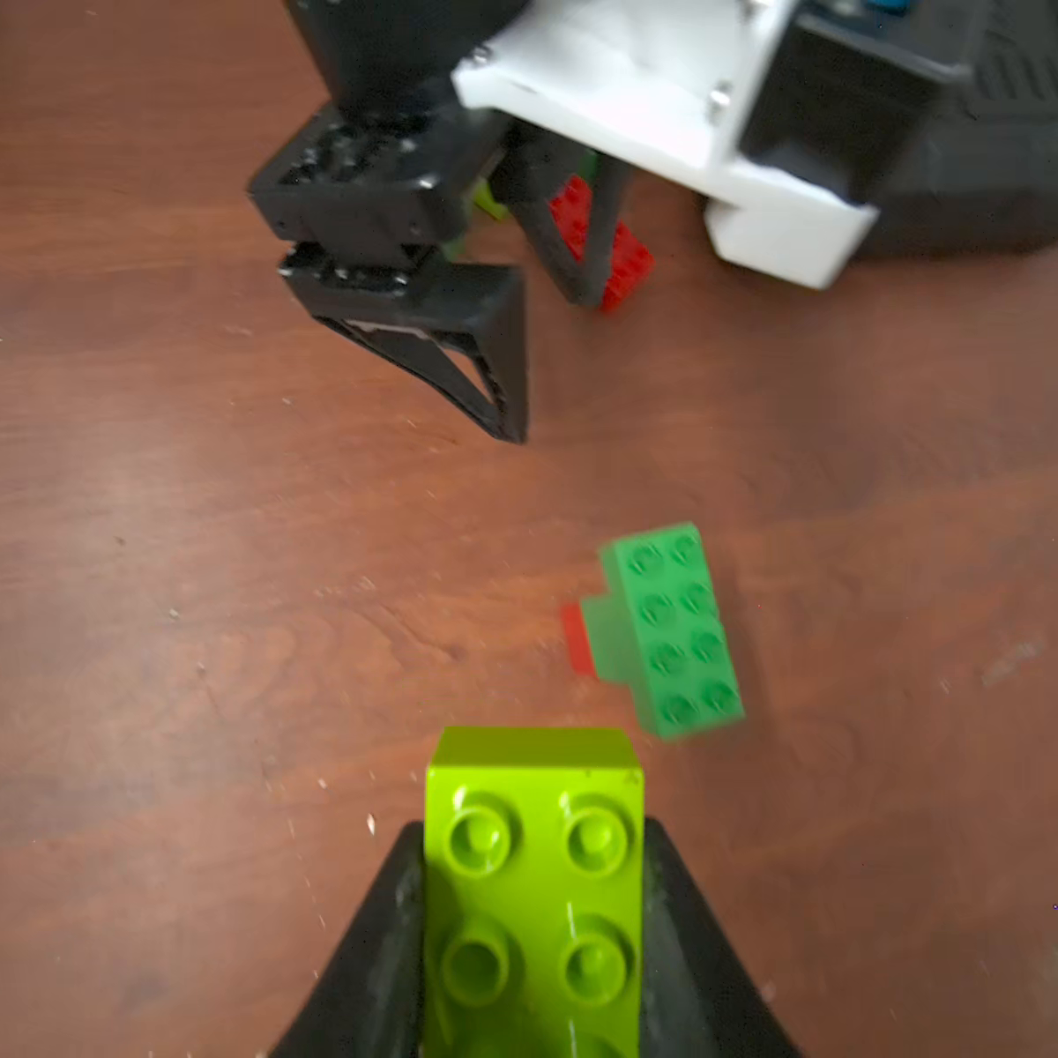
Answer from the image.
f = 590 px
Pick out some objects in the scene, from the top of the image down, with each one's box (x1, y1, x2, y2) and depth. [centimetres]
- green toy block: [581, 523, 744, 739], 20.2 cm
- red toy block: [561, 601, 597, 676], 29.0 cm

